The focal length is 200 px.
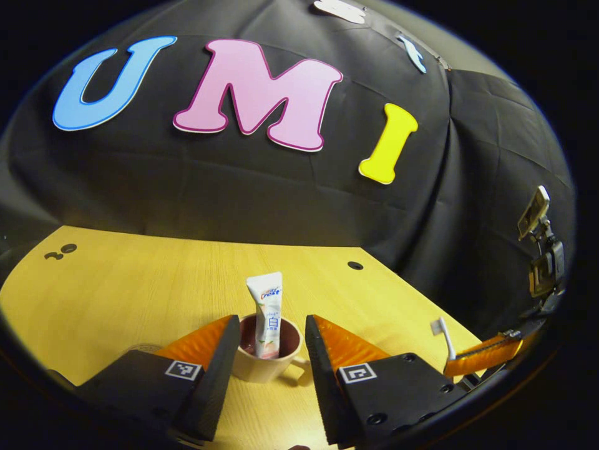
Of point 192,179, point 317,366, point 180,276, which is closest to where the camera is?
point 317,366

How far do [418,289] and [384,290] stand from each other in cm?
44.3

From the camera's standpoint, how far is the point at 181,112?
0.311 meters

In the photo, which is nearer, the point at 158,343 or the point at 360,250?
the point at 158,343

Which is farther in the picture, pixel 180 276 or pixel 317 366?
pixel 180 276

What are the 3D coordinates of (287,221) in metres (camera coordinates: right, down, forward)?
(-0.033, -0.011, 0.575)

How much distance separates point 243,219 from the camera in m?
0.523

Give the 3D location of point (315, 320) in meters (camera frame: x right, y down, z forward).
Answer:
(0.014, 0.080, 0.133)

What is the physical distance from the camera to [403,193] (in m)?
0.666

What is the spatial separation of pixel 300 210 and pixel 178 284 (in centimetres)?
38.6

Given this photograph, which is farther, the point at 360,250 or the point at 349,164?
the point at 360,250

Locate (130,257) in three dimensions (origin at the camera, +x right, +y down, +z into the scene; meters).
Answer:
(-0.384, 0.083, 0.331)

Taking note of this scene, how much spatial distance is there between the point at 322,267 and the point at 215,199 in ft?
1.149

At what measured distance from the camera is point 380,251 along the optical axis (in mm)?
774

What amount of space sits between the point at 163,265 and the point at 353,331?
426 mm

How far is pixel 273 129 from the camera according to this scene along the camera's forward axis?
0.423 metres

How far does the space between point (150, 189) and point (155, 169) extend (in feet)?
0.198

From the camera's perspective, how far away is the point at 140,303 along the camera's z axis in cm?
23.7

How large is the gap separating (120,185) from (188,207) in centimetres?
20.1

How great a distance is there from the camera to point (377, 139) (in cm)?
53.0

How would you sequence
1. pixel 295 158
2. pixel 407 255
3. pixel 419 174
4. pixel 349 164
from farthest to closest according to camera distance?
pixel 407 255 → pixel 419 174 → pixel 349 164 → pixel 295 158

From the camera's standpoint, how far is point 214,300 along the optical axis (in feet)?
1.039

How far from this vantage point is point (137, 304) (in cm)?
23.1
